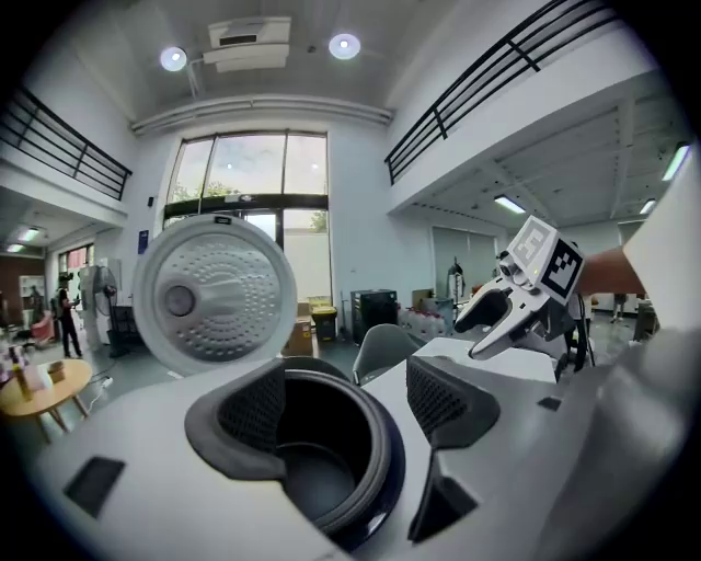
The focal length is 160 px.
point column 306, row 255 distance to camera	368.3 centimetres
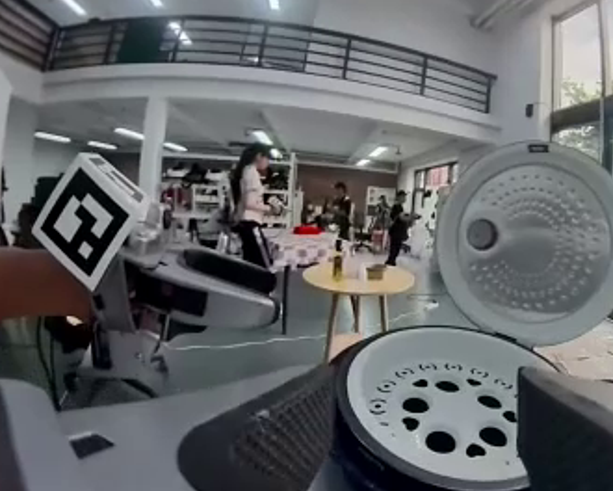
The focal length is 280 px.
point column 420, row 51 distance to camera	458.3 centimetres
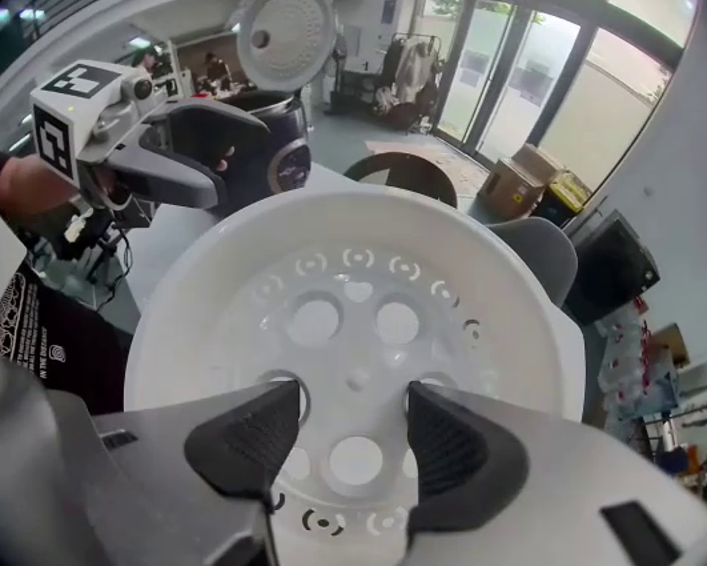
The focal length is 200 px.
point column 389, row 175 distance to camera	96.4 centimetres
